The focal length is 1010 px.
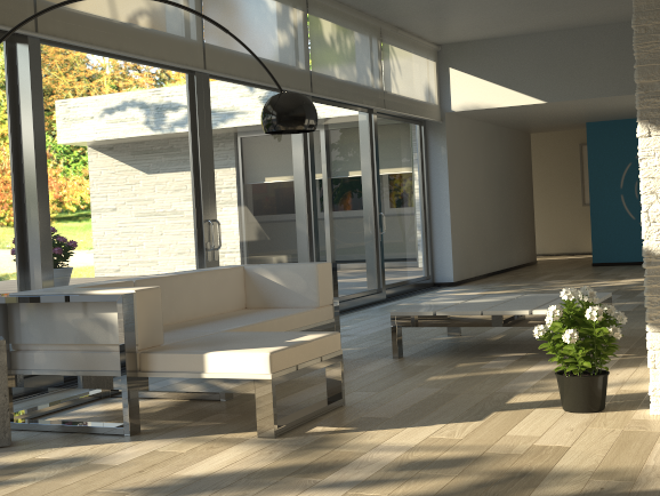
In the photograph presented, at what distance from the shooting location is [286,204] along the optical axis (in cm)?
887

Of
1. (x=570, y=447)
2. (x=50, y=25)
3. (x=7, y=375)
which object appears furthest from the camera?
(x=50, y=25)

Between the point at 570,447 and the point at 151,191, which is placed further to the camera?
the point at 151,191

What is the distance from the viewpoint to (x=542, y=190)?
64.3 feet

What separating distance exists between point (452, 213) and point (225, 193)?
554 centimetres

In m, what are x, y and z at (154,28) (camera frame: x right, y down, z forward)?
(-1.21, -1.52, 6.96)

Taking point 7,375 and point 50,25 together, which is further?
point 50,25

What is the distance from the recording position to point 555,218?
19.5 metres

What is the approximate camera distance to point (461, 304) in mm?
6877

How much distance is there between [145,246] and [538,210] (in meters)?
13.8

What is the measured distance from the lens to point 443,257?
12864mm

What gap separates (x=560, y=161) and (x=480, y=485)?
1662 cm

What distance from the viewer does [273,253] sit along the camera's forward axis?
8611 mm

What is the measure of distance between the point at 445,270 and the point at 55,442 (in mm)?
8797

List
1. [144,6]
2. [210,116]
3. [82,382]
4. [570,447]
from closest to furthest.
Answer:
[570,447] → [82,382] → [144,6] → [210,116]

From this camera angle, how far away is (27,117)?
5.84 meters

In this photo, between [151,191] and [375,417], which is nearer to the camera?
[375,417]

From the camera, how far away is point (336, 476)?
145 inches

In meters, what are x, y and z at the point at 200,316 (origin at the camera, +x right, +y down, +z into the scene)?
(-0.79, 0.41, 6.14)

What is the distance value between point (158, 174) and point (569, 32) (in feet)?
22.3

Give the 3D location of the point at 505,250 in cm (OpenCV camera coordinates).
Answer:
(264, 4, 1526)

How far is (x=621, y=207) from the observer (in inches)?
602

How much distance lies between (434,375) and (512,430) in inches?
61.7
